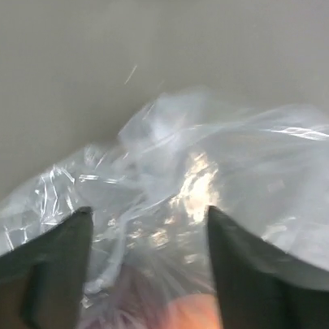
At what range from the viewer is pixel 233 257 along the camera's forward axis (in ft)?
0.326

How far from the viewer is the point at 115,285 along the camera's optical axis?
0.693 ft

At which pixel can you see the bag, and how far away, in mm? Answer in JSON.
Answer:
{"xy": [207, 189], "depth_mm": 249}

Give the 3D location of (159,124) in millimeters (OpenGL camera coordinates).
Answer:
(-4, 30, -240)

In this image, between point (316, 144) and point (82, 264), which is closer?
point (82, 264)

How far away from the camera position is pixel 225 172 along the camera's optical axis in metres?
0.257

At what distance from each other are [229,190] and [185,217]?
1.82 inches

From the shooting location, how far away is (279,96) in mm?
277

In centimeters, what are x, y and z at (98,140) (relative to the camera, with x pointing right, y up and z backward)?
(-4.8, 1.7, -22.7)

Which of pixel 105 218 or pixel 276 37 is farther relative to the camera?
pixel 276 37

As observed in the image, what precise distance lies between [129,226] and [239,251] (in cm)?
13.7

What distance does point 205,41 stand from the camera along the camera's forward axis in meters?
0.258

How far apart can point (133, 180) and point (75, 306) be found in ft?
0.398

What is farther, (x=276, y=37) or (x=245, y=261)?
(x=276, y=37)

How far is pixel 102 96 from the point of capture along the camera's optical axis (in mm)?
230

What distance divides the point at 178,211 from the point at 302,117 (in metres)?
0.142

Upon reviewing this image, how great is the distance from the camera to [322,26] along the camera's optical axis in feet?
0.965

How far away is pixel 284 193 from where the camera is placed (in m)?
0.271
